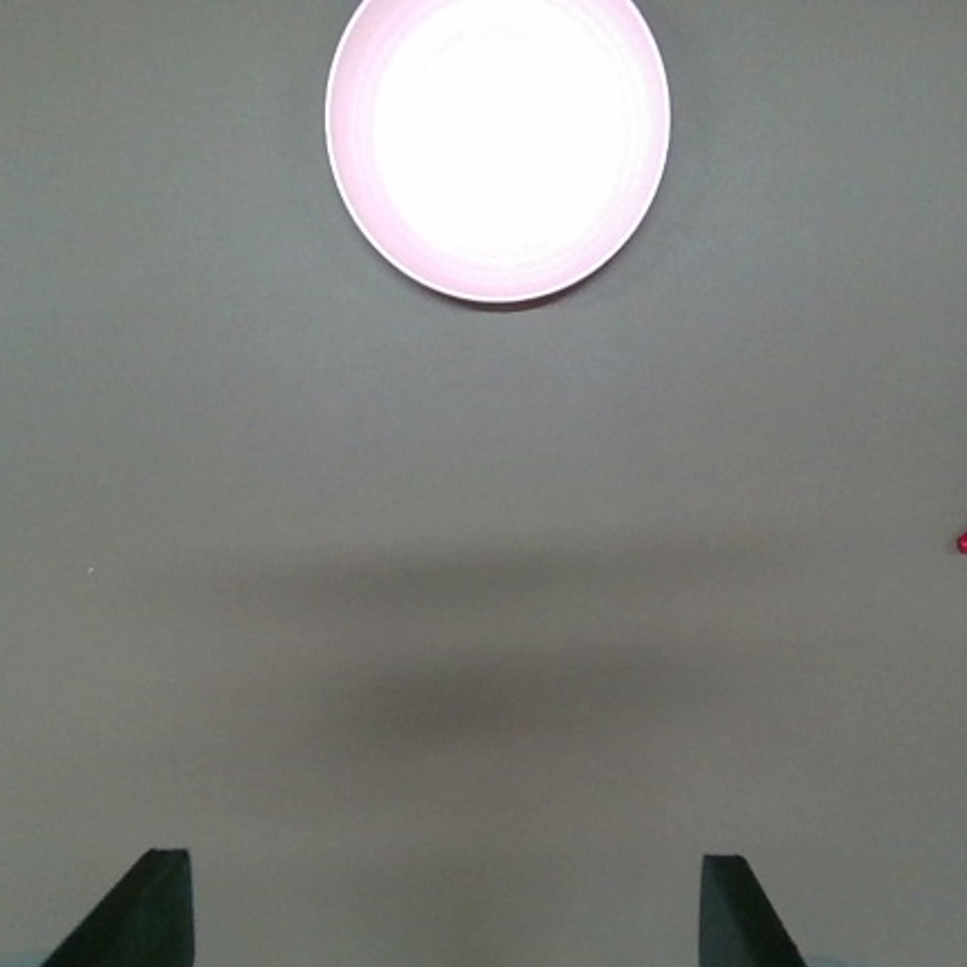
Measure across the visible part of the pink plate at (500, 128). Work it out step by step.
Actual size ≈ 19.3 cm
Opposite edges: (330, 151), (665, 151)
Size in the image = 665 - 330 = 335 px
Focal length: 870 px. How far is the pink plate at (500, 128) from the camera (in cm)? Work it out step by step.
Distance from the camera = focal length · actual size / size in the image = 870 · 19.3 / 335 = 50.1 cm
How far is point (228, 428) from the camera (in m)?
0.55
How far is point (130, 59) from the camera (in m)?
0.51
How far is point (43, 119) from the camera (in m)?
0.51
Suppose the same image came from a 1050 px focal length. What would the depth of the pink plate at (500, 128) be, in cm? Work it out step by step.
Distance from the camera = focal length · actual size / size in the image = 1050 · 19.3 / 335 = 60.5 cm
